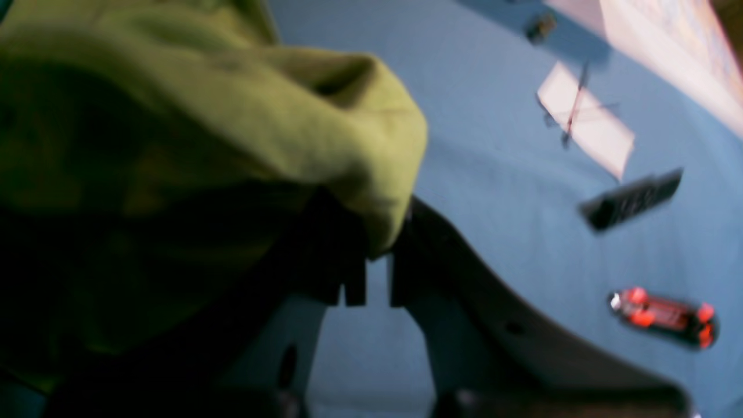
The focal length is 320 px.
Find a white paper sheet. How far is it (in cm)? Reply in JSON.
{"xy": [586, 124], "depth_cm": 38.0}
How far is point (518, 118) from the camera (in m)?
0.34
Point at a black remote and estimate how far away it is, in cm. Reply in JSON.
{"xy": [632, 199], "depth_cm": 33.0}
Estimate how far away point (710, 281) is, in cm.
37.4
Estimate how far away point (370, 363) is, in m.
0.21
